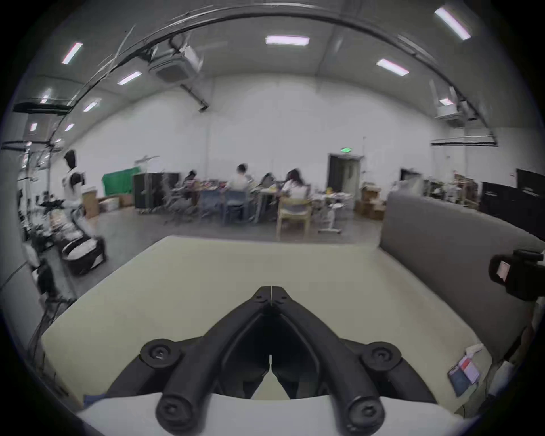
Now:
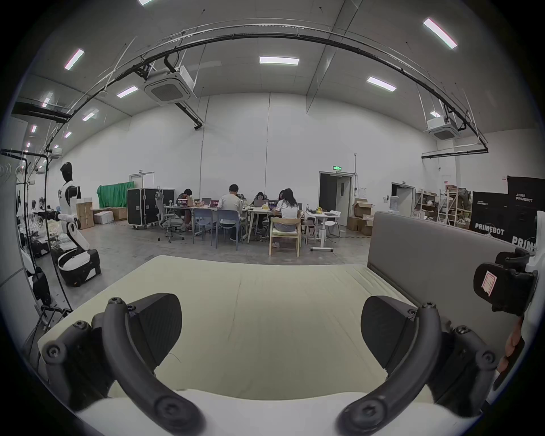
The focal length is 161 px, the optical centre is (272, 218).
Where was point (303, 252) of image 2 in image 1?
[310, 234]
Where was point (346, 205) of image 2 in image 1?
[353, 189]
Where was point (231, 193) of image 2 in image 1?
[239, 173]
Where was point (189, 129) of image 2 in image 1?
[194, 111]
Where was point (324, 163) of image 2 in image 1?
[332, 145]
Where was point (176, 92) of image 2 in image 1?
[181, 74]
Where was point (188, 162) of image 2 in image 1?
[193, 145]
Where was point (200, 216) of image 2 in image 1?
[207, 198]
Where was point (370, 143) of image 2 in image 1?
[379, 127]
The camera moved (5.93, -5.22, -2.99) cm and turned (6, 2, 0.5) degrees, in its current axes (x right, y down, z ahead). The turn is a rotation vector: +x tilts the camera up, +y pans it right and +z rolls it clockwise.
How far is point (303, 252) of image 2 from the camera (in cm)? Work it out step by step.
Match in image 1: (310, 234)
Lens distortion: small
With the camera's turn undone = (310, 234) rotated by (-6, -2, -0.5) degrees = (305, 251)
Disparity in x = 305 - 303 = 2 px, too small to triangulate
Estimated depth ≈ 318.1 cm
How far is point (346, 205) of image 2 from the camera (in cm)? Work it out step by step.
Match in image 1: (353, 189)
Lens distortion: too large to triangulate
Estimated depth ≈ 648.5 cm
